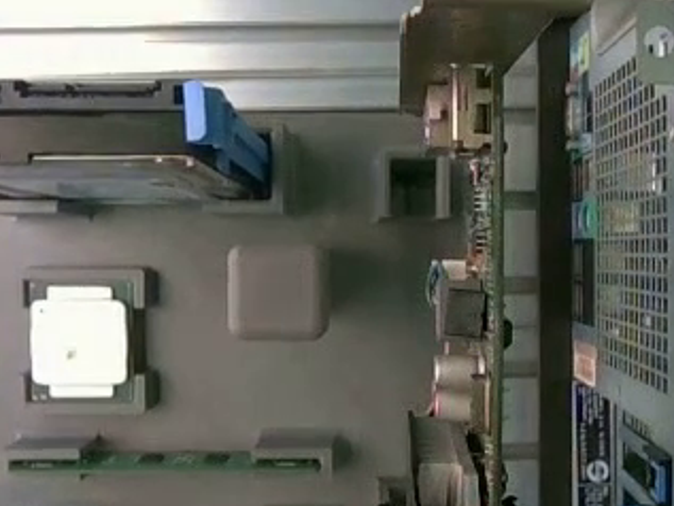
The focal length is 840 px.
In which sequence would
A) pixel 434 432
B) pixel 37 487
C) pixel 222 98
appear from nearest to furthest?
pixel 434 432
pixel 222 98
pixel 37 487

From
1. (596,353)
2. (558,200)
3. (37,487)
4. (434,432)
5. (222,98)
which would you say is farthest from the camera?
(37,487)

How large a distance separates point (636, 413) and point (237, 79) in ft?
0.776

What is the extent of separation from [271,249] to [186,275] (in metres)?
0.151

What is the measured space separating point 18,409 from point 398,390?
0.176 meters

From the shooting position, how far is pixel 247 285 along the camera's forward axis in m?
0.253

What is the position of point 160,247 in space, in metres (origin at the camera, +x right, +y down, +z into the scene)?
(-0.080, -0.002, 0.395)

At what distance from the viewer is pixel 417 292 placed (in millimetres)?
390

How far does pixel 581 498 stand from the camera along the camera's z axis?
0.372 metres

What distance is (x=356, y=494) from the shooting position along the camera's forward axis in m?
0.391

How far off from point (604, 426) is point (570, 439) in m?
0.017

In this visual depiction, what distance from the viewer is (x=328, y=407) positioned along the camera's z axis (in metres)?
0.393

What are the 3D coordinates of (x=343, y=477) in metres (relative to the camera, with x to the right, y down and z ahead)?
(0.003, 0.106, 0.392)

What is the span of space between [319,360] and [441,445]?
247mm

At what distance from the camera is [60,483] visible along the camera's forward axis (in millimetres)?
397

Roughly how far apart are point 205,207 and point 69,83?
0.130m

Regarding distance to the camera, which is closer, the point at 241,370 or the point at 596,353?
the point at 596,353

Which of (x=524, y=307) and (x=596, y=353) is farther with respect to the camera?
(x=524, y=307)

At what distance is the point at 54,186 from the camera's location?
31.3 centimetres

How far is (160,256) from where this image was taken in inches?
15.57

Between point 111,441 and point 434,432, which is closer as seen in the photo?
point 434,432

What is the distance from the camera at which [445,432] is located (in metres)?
0.152

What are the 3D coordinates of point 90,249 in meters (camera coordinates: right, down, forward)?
(-0.112, -0.001, 0.397)
